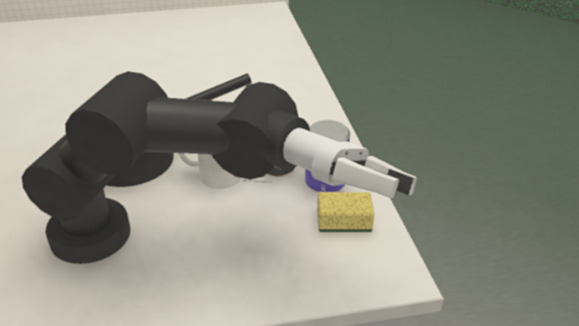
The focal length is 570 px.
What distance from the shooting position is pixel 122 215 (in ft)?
2.92

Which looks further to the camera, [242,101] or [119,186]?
[119,186]

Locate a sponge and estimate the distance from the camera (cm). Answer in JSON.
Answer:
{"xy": [345, 212], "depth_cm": 89.3}

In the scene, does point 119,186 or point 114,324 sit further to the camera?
point 119,186

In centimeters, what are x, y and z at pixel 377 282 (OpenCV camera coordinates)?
(12.8, 17.5, 82.9)

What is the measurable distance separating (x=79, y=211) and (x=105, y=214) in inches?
3.09

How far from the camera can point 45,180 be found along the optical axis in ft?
2.53

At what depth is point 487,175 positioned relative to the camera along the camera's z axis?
2.27 metres

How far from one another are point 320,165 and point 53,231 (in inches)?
17.81

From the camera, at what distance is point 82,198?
2.542 ft

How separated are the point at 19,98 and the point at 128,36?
0.37 m

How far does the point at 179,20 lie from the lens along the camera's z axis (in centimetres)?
160.7

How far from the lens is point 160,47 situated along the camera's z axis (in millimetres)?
1466

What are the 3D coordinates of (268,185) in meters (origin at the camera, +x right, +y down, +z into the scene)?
(-0.037, 0.040, 1.011)

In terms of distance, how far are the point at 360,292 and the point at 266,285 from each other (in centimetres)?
13.7

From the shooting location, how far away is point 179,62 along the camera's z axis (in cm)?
139.7

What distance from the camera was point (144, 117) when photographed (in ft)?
2.32
